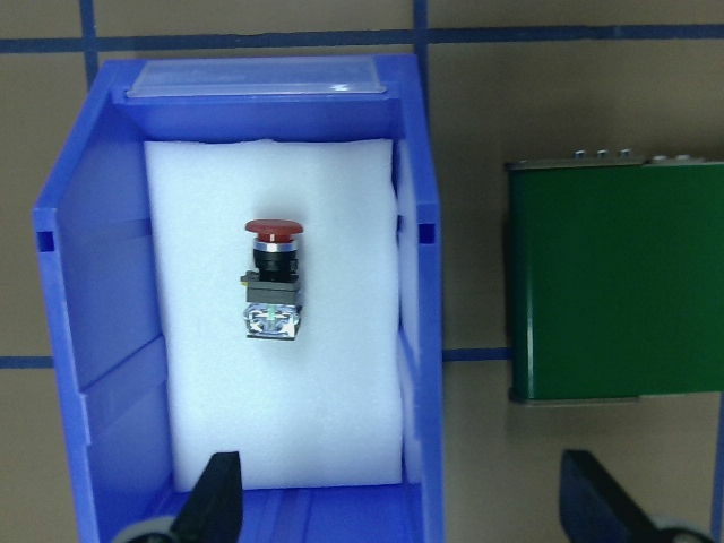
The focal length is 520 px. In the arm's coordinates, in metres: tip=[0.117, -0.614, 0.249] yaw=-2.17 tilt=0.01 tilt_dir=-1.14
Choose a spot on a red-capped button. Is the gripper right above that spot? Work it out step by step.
Red-capped button: pixel (273, 231)
Where the gripper would land: (383, 322)
Offset right in the image ~ -0.070 m
Offset up in the image ~ 0.067 m
Image right, in the arm's axes = (cos(yaw), sin(yaw)) = (cos(-2.17), sin(-2.17)) = (-0.564, -0.826)
Image up, in the arm's axes = (-sin(yaw), cos(yaw)) = (0.826, -0.564)
Move = offset right * image right + offset up * image up = -0.070 * (-0.564, -0.826) + 0.067 * (0.826, -0.564) = (0.095, 0.020) m
Goal = tip + move = (0.117, -0.614) + (0.095, 0.020) = (0.212, -0.594) m
Length of the move = sqrt(0.095**2 + 0.020**2) = 0.097 m
Lined up (within 0.02 m)? 0.097 >= 0.02, so no
